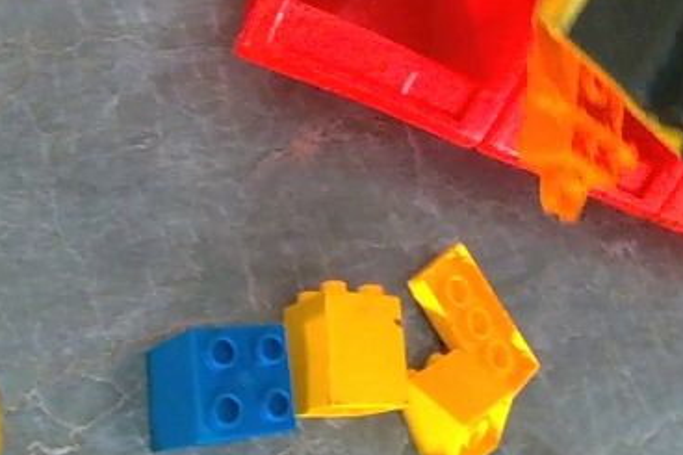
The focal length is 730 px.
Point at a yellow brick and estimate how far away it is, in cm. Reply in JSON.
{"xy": [463, 307], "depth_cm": 30.7}
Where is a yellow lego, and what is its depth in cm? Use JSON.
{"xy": [346, 346], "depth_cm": 24.6}
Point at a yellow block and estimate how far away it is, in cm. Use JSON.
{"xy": [457, 409], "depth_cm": 26.7}
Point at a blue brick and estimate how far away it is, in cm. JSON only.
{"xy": [219, 381], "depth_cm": 21.0}
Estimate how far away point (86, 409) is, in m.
0.223
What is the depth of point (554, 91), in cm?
24.9
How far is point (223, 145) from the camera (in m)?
0.289
